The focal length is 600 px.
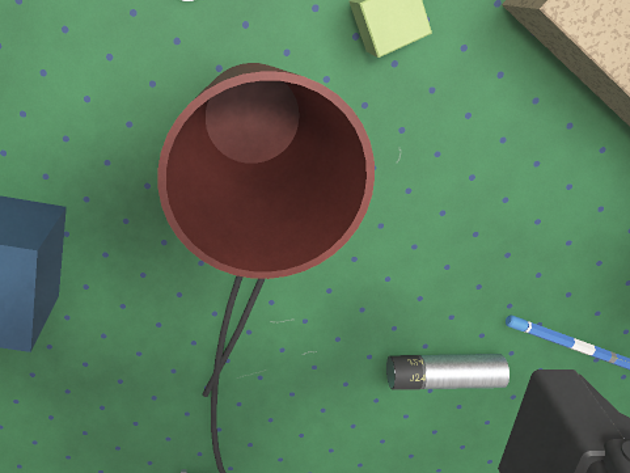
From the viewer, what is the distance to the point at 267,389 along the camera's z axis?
392 mm

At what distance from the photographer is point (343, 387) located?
0.399 m

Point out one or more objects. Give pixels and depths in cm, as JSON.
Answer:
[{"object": "battery", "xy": [447, 371], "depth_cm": 38.1}, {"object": "cup", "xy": [265, 173], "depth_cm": 31.2}, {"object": "block", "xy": [390, 16], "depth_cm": 28.4}]

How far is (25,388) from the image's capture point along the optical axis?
14.43 inches

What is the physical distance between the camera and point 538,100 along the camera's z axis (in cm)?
33.9

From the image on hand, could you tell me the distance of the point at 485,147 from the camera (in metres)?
0.346

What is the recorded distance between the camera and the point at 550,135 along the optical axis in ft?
1.143

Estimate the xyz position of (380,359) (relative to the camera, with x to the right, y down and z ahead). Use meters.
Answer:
(0.041, 0.079, 0.394)

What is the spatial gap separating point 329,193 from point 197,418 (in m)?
0.213

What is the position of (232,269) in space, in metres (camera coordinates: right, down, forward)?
(-0.032, 0.013, 0.231)

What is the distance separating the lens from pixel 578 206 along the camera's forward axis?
369 mm

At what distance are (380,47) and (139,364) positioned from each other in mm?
236

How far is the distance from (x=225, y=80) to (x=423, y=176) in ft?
0.563

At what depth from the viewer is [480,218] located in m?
0.363
